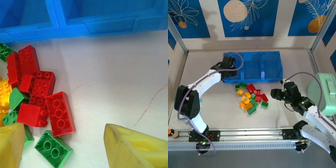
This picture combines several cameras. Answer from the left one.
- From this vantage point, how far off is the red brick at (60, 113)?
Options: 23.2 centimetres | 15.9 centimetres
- 23.2 centimetres
